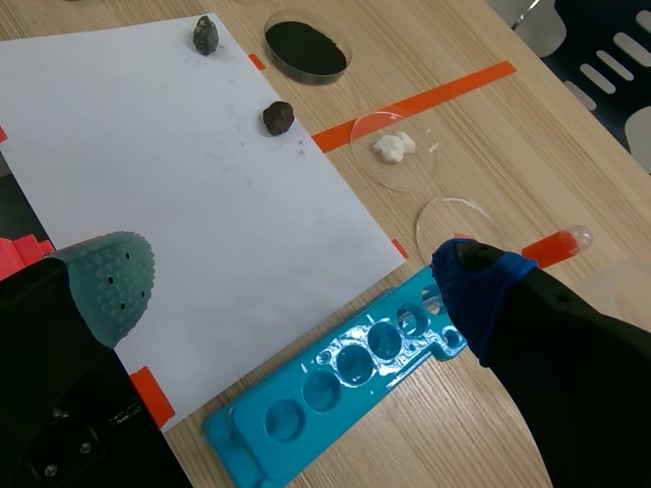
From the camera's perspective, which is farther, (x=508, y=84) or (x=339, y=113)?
(x=508, y=84)

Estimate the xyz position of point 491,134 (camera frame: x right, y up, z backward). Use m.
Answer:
(0.176, 0.118, -0.436)

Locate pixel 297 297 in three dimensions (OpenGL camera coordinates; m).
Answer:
(-0.025, -0.040, -0.287)

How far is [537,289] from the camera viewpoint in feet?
0.270

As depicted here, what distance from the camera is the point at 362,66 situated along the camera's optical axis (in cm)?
41.4

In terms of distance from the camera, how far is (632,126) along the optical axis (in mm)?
935

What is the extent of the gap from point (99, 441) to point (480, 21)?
0.611m

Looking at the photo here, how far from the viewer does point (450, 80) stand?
453mm

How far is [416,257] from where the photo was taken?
1.100 feet

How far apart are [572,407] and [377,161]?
312 millimetres

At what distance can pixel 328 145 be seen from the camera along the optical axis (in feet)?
1.162

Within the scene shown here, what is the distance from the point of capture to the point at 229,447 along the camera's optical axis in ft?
0.730

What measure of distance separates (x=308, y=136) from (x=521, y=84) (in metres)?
0.317

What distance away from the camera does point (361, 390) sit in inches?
10.04

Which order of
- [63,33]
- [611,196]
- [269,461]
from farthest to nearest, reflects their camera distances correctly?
[611,196]
[63,33]
[269,461]

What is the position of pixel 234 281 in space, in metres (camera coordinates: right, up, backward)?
(-0.068, -0.027, -0.277)

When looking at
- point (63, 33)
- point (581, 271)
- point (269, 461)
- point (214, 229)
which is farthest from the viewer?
point (581, 271)

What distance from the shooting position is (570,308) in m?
0.076

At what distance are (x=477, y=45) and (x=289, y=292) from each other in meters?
0.421

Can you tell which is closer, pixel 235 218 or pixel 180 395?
pixel 180 395

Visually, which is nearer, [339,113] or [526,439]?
[526,439]

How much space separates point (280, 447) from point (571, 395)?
190mm

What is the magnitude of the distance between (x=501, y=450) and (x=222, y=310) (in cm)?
22.6
